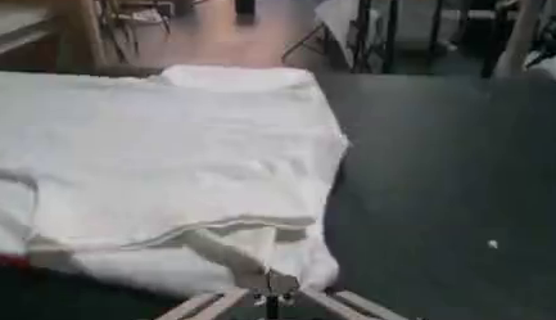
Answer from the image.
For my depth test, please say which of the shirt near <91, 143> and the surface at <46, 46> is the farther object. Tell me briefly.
It's the surface at <46, 46>.

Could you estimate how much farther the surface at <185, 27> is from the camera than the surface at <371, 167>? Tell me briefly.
About 433.3 cm.

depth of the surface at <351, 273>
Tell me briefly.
It's roughly 25.0 cm from the lens.

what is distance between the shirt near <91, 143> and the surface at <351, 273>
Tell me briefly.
It comes to 26.9 cm.

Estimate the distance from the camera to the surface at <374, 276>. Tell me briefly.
Approximately 24.7 cm.

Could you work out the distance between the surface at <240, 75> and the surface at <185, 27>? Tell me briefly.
Roughly 447.6 cm in a straight line.

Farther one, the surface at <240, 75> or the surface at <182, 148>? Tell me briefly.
Farther: the surface at <240, 75>

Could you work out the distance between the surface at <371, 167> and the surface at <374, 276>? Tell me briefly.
It comes to 12.9 cm.

